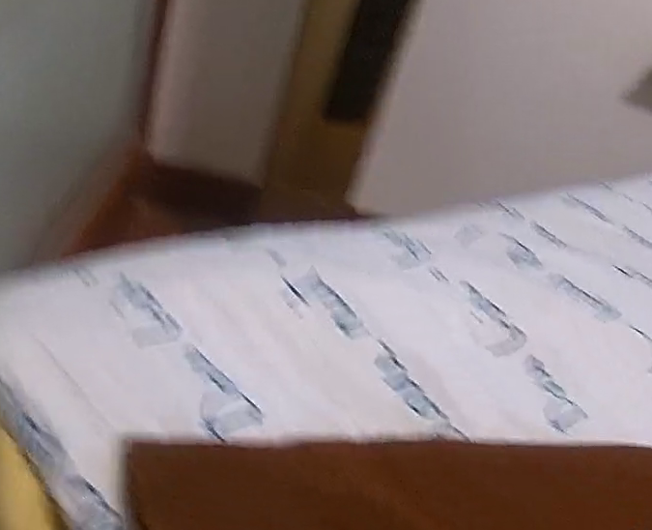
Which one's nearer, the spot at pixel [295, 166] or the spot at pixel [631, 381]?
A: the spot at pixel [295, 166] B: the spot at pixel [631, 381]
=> B
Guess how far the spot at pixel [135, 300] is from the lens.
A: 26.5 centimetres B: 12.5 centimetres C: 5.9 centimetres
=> A
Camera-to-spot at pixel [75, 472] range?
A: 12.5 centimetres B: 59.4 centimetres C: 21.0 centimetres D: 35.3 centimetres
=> C
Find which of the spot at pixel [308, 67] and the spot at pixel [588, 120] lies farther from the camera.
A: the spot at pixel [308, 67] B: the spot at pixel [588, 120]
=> B
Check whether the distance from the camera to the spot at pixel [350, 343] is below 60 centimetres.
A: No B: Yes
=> B
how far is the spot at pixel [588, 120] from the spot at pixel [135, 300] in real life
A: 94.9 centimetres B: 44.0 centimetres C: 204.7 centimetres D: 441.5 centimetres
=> A
